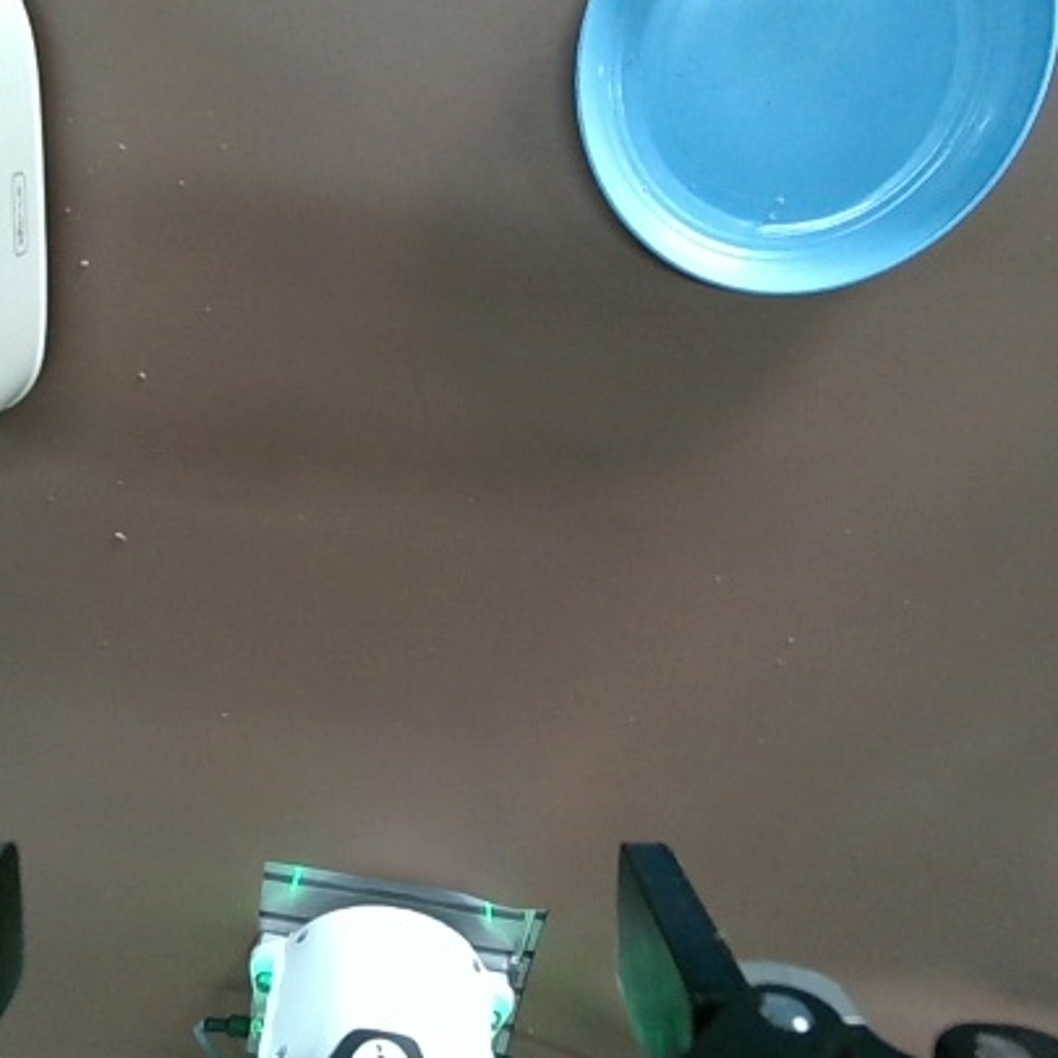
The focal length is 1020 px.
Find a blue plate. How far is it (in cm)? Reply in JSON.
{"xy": [816, 53], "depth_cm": 44.5}
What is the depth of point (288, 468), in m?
0.56
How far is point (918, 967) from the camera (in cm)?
68.5
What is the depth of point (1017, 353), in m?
0.50
